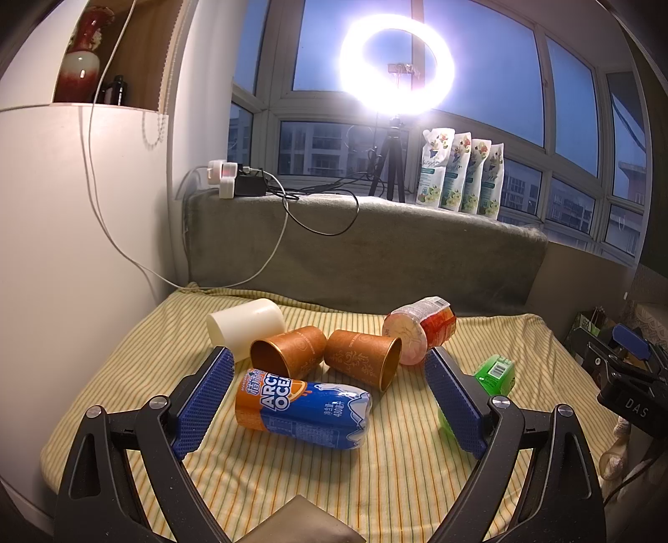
nearer of the surface at (242, 369) and the surface at (380, 258): surface at (242, 369)
the white cup @ (246, 326) z-depth (mm): 308
farther target (the striped cloth @ (375, 480), the surface at (544, 282)): surface at (544, 282)
camera depth of the surface at (460, 272) (mm): 493
distance the striped cloth @ (375, 480) to the white cup @ (246, 326) (mm): 233
the surface at (380, 258) distance from the surface at (216, 470) (mm): 435
the surface at (216, 470) distance to camera (mm): 173
